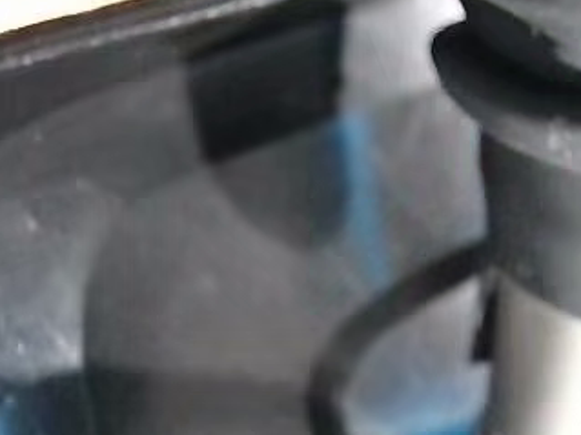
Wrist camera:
Where along the depth axis is the point at column 558, row 434, counting from the camera, in centimetres? Leave out the unit. Answer: 9.6
Find the difference in distance from the camera, the point at column 549, row 403 versus the point at column 487, row 17. Answer in centimetres. Leave out the unit. Answer: 3.1
Compute the depth of the point at column 529, row 6 in camera coordinates. Answer in centimetres. Leave out the unit. Answer: 5.1
Depth of the point at column 570, row 59 from the viewer, in centimetres? Leave out the unit. Answer: 5.6
Would you say the point at column 505, row 19 sits under 3 centimeters away from the camera? Answer yes or no. Answer: No
